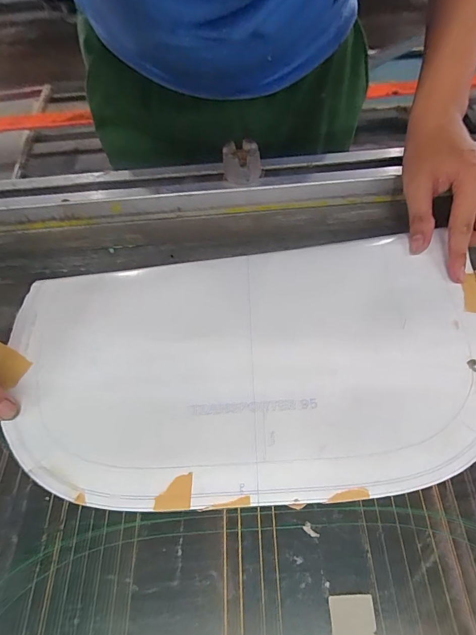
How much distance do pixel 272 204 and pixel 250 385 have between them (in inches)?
8.54

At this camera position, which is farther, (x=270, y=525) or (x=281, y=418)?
(x=281, y=418)

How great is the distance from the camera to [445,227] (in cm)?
33.7

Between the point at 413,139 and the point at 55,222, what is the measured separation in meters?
0.37

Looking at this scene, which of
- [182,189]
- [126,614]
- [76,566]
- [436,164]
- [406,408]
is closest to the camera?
[126,614]

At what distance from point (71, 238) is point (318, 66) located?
340mm

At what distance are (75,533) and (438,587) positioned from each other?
24.0 cm

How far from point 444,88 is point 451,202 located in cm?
9.6

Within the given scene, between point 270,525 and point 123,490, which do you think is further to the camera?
point 123,490

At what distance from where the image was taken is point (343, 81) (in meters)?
0.49

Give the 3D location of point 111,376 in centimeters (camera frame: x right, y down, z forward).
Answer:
(-10.6, 5.3, 31.0)

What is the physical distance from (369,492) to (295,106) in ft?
1.43

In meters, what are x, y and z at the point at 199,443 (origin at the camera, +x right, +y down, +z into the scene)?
(-0.028, 0.097, 0.265)

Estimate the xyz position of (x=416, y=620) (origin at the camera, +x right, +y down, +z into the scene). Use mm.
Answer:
(106, 180, 183)

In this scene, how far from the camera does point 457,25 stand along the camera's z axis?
33.5cm

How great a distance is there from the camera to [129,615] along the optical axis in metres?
0.20

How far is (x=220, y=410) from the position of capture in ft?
0.92

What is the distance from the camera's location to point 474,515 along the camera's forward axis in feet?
0.69

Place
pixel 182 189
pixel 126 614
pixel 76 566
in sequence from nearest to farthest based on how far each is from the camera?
pixel 126 614
pixel 76 566
pixel 182 189

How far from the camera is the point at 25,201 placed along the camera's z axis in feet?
1.39

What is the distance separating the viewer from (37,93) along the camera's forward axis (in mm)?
1851

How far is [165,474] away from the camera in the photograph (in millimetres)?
254
